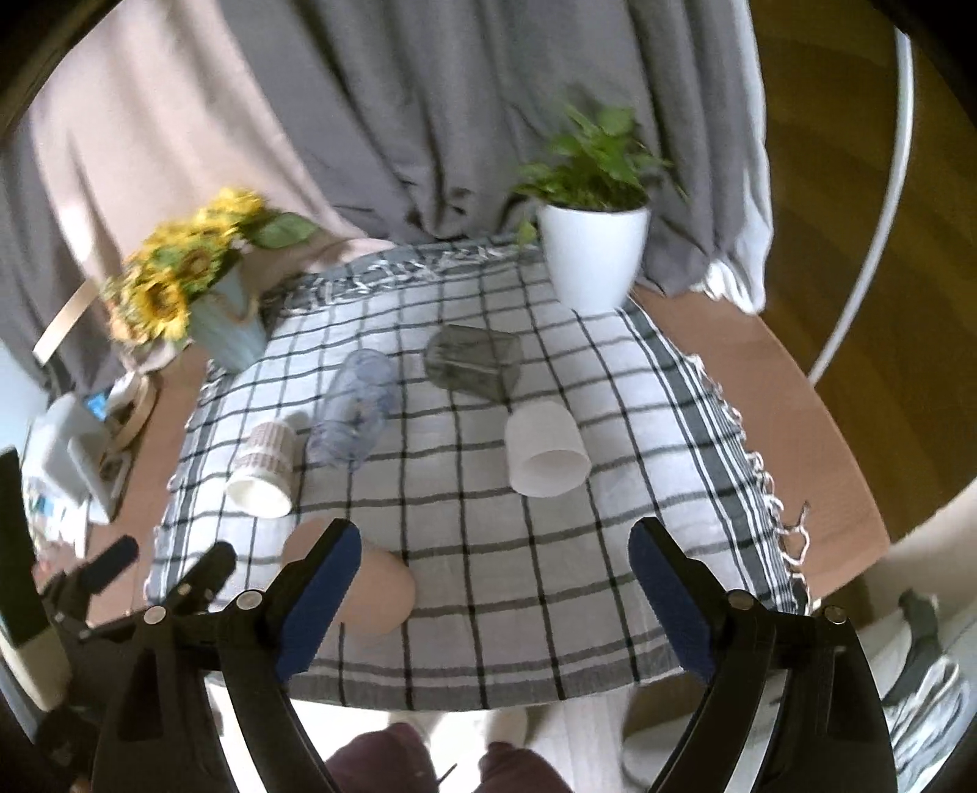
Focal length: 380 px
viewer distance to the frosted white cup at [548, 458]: 11.6 inches.
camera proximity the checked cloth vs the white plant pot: The checked cloth.
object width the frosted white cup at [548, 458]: 2.5 inches.
